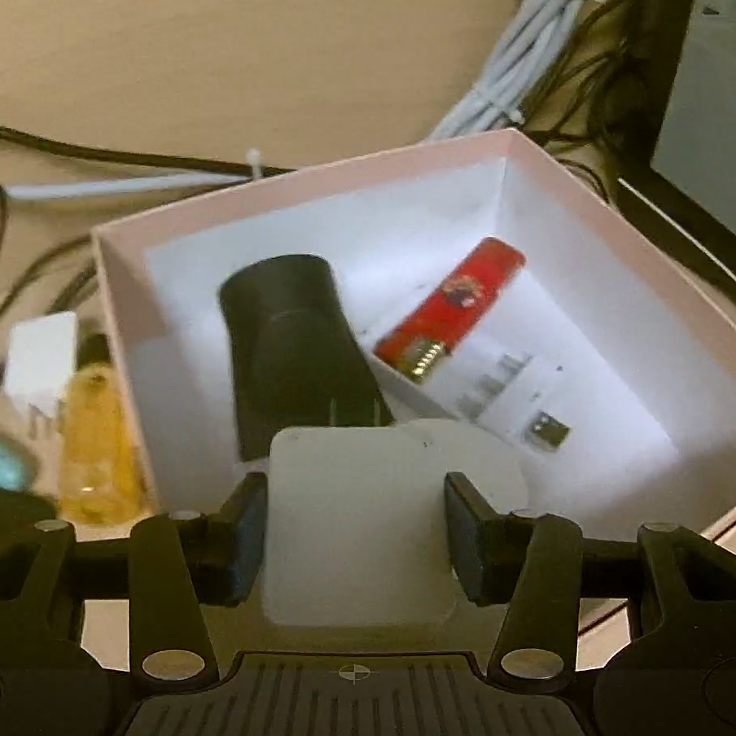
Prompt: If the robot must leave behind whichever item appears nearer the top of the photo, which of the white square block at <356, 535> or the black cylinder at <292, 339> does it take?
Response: The white square block.

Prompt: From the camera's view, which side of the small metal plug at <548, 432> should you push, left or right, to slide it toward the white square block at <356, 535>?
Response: Right.

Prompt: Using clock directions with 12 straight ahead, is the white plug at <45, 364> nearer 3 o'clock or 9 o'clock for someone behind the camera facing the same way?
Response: 9 o'clock.

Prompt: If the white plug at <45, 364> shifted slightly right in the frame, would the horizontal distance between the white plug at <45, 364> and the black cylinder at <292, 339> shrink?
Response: Yes.

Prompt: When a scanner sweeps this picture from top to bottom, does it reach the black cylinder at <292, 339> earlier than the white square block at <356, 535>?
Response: Yes.

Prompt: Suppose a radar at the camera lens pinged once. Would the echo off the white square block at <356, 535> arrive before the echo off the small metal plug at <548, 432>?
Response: Yes.

